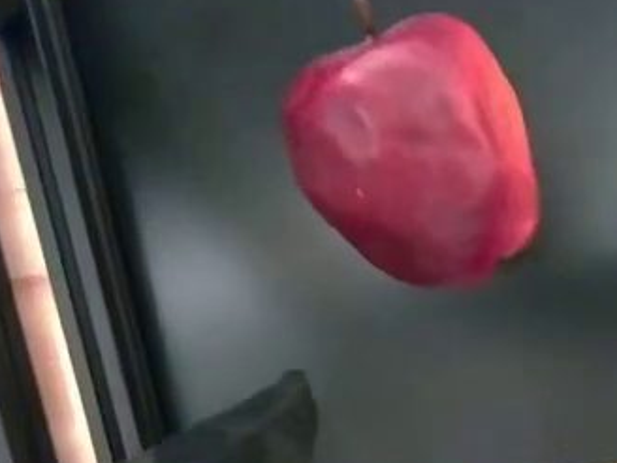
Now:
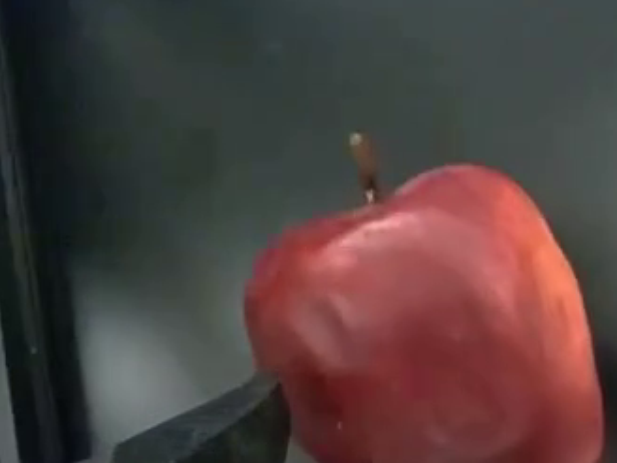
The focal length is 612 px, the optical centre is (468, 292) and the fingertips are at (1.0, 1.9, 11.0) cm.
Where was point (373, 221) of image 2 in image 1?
[373, 50]
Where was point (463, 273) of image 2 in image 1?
[439, 84]
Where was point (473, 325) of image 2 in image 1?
[447, 120]
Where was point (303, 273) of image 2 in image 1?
[327, 90]
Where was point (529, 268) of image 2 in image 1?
[483, 81]
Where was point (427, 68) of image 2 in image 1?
out of view
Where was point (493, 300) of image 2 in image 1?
[460, 102]
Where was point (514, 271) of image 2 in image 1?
[473, 84]
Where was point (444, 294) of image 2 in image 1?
[427, 99]
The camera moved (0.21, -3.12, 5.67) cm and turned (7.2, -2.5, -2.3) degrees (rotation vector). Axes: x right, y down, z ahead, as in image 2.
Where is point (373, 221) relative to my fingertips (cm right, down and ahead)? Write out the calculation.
Same point in image 1: (373, 50)
Lens distortion: small
Corrected for the turn = (373, 50) rotated by (-7.2, 2.5, 2.3) degrees = (411, 133)
Disparity in y = 133 − 221 = -88 px
Pixels from centre = 133 − 292 = -159 px
Depth = (focal length × move down − pixels from centre × move ahead) / disparity = (612 × (-3.12) − (-159) × 5.67) / (-88) = (-1909.44 − (-901.53)) / (-88) = -1007.91 / (-88) = 11.5 cm
Right of the camera = (x − centre x) × depth / focal length = (373 − 468) × 11.5 / 612 = -1.8 cm
Down from the camera = (y − centre y) × depth / focal length = (221 − 292) × 11.5 / 612 = -1.3 cm
Offset = (right, down, depth) − fingertips = (-1.8, -1.3, 11.5) − (1.0, 1.9, 11.0) = (-2.8, -3.2, 0.5) cm
Would the fingertips close on that exact spot? no
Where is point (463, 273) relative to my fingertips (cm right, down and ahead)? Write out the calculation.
Same point in image 1: (439, 84)
Lens distortion: small
Corrected for the turn = (439, 84) rotated by (-7.2, 2.5, 2.3) degrees = (473, 166)
Disparity in y = 166 − 273 = -107 px
Pixels from centre = 166 − 292 = -126 px
Depth = (focal length × move down − pixels from centre × move ahead) / disparity = (612 × (-3.12) − (-126) × 5.67) / (-107) = (-1909.44 − (-714.42)) / (-107) = -1195.02 / (-107) = 11.2 cm
Right of the camera = (x − centre x) × depth / focal length = (463 − 468) × 11.2 / 612 = -0.1 cm
Down from the camera = (y − centre y) × depth / focal length = (273 − 292) × 11.2 / 612 = -0.3 cm
Offset = (right, down, depth) − fingertips = (-0.1, -0.3, 11.2) − (1.0, 1.9, 11.0) = (-1.1, -2.2, 0.2) cm
Would the fingertips close on that exact spot? no
